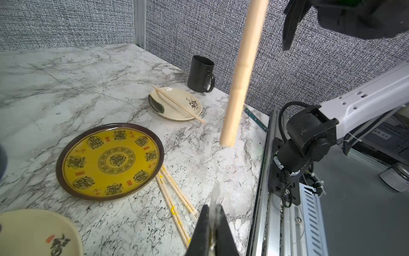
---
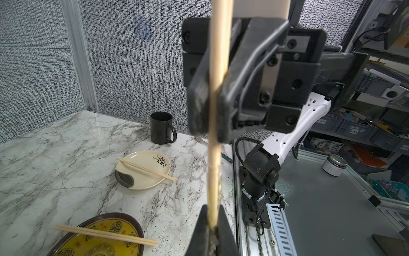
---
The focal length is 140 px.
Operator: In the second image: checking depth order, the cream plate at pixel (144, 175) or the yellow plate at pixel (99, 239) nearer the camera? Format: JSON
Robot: {"estimate": "yellow plate"}
